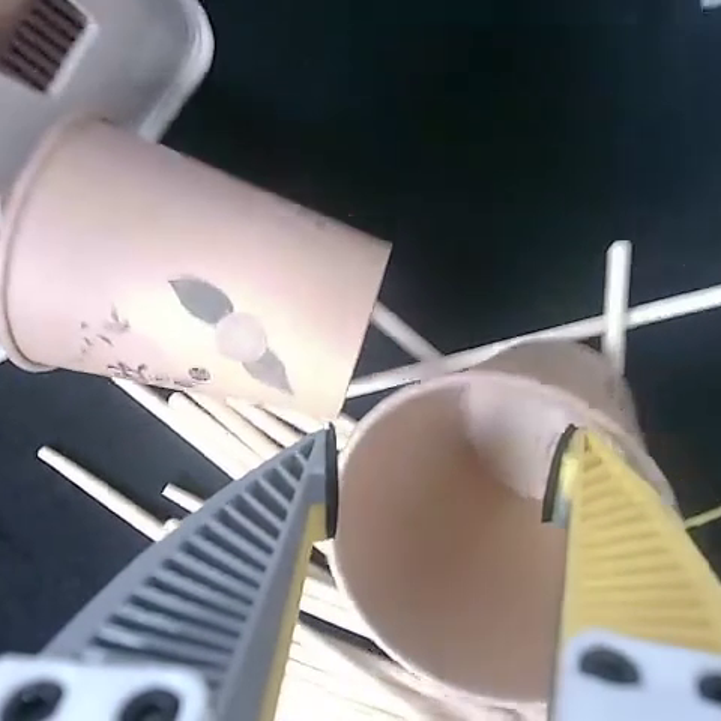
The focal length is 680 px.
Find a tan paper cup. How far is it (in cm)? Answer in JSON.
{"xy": [147, 269], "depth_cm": 15.4}
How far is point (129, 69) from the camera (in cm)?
19.2
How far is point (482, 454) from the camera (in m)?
0.229
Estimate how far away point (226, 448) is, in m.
0.238
